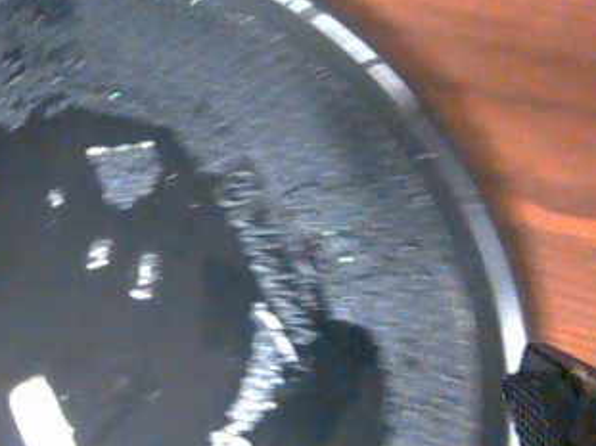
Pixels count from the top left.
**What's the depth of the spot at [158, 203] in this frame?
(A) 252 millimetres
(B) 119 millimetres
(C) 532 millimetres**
A

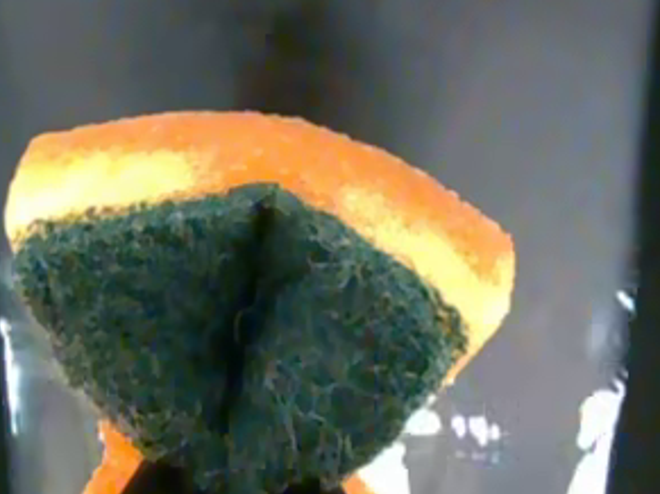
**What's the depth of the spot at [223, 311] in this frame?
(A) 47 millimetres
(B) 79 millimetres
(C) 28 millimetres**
B

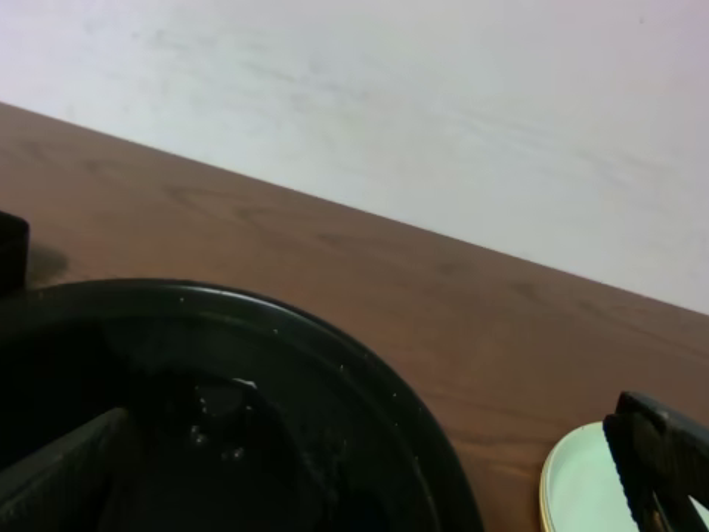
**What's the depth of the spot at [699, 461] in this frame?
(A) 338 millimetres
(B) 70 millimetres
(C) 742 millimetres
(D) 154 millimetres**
B

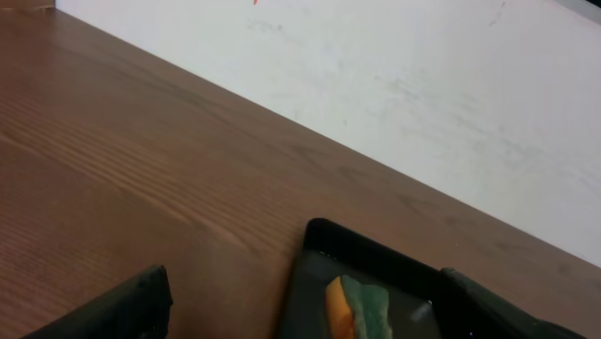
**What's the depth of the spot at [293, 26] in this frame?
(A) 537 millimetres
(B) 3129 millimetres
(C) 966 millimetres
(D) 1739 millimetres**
A

